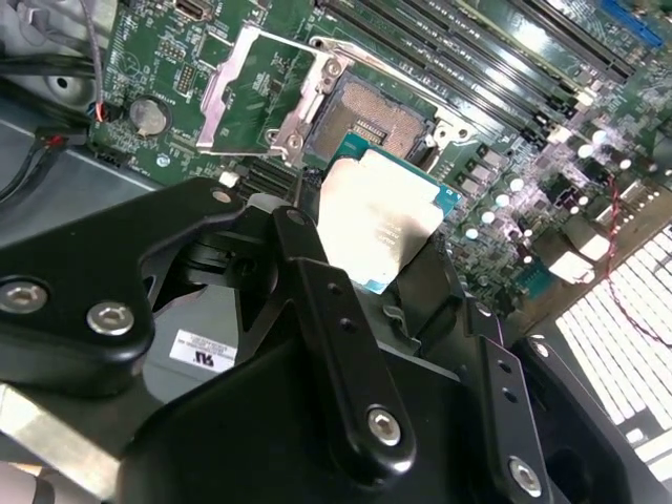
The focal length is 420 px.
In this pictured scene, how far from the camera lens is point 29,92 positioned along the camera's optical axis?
0.806 feet

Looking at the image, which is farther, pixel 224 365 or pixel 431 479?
pixel 224 365

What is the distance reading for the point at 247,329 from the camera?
0.340 feet

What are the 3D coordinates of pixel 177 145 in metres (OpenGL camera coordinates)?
(-0.093, 0.061, -0.246)

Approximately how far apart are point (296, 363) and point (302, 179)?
7.8cm

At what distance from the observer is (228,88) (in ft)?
0.744

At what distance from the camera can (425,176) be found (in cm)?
14.3

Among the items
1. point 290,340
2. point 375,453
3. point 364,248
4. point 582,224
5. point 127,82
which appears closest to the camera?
point 375,453

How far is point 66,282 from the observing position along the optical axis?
0.203ft

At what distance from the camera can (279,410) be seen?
0.208 feet

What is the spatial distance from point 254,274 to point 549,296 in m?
0.241

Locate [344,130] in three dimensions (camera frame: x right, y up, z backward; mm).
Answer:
(6, 67, -236)

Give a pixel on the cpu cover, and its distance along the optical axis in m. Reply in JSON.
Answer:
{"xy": [247, 95], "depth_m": 0.228}

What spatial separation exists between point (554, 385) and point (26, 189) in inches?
8.97

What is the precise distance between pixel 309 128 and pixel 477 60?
0.095 metres

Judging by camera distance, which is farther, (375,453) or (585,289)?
(585,289)

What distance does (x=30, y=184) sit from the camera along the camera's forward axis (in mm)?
196

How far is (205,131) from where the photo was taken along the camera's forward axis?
0.188m
